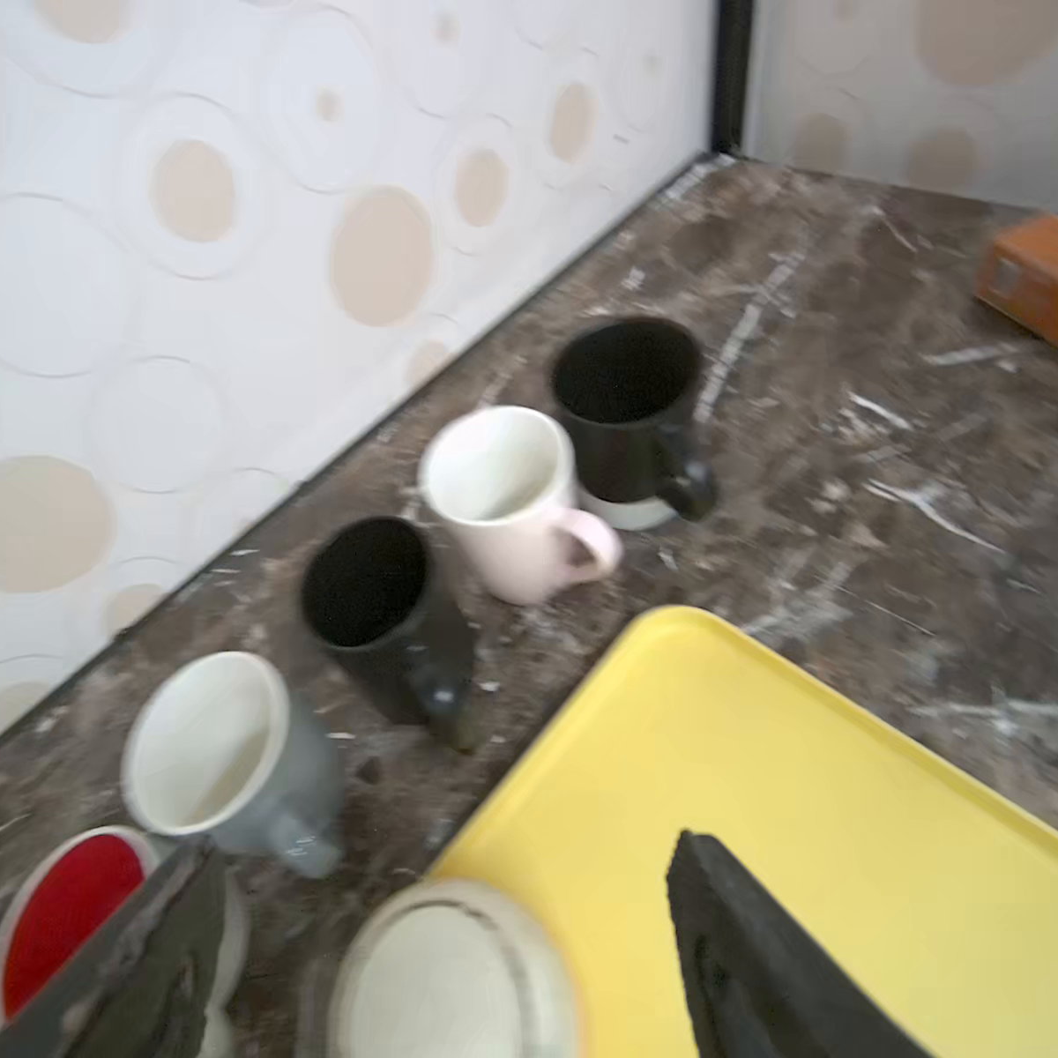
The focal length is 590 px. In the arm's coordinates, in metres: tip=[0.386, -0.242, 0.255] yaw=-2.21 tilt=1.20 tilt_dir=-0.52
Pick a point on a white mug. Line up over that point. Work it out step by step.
White mug: pixel (450, 971)
Where the gripper would land: (572, 982)
Offset right in the image ≈ -0.040 m
Offset up in the image ≈ 0.004 m
Image right, in the arm's axes = (cos(yaw), sin(yaw)) = (cos(-2.21), sin(-2.21)) = (-0.597, -0.803)
Image up, in the arm's axes = (-sin(yaw), cos(yaw)) = (0.803, -0.597)
Move = offset right × image right + offset up × image up = -0.040 × (-0.597, -0.803) + 0.004 × (0.803, -0.597) = (0.027, 0.030) m
Goal = tip + move = (0.386, -0.242) + (0.027, 0.030) = (0.413, -0.212) m
Distance to move = √(0.027² + 0.030²) = 0.040 m
Already lined up (within 0.02 m)? 0.040 ≥ 0.02, so no
